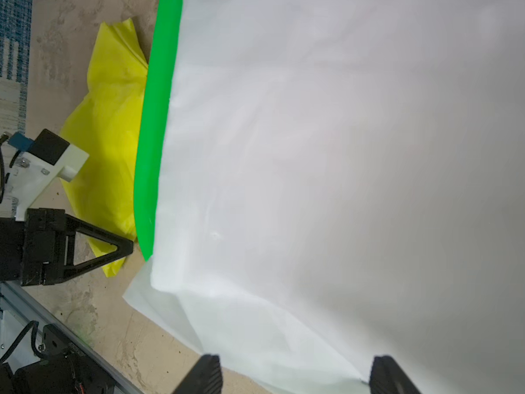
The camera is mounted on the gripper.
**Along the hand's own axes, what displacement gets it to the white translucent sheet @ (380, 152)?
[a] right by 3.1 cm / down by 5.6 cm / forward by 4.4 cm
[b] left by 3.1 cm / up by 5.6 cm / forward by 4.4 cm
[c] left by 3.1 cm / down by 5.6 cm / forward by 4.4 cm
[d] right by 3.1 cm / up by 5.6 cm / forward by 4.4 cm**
[d]

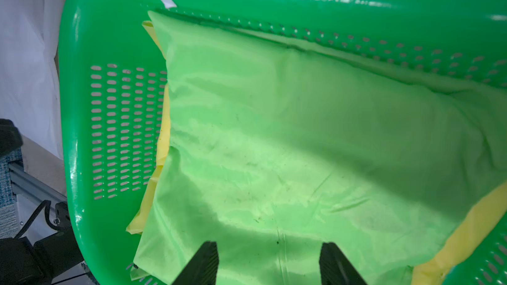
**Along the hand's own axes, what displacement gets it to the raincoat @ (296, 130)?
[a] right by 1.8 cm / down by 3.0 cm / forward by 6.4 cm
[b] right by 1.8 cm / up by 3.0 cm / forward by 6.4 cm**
[b]

